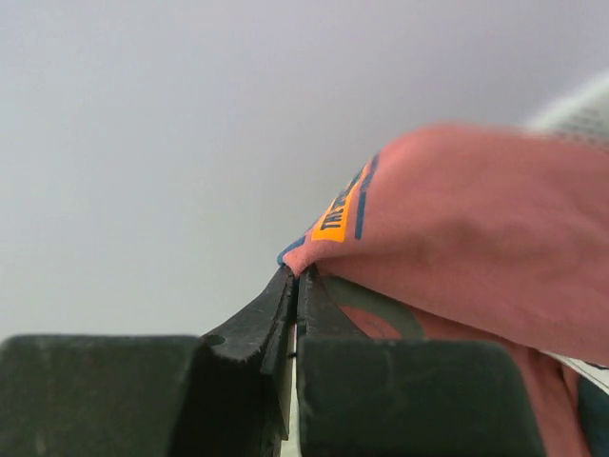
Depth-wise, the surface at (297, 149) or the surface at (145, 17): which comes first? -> The surface at (145, 17)
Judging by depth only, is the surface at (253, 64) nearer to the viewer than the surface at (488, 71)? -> Yes
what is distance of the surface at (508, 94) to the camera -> Roughly 32.2cm
